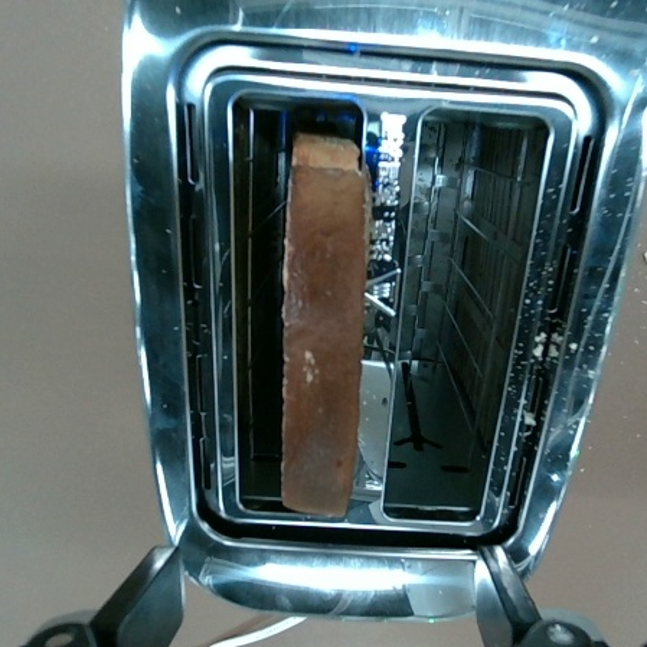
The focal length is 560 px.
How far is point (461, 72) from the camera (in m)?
0.15
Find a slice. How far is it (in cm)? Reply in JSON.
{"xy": [329, 186], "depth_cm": 13.3}
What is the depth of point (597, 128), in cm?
15.4
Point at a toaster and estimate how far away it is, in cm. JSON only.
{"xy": [499, 114], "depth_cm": 15.4}
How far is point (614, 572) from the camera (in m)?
0.45
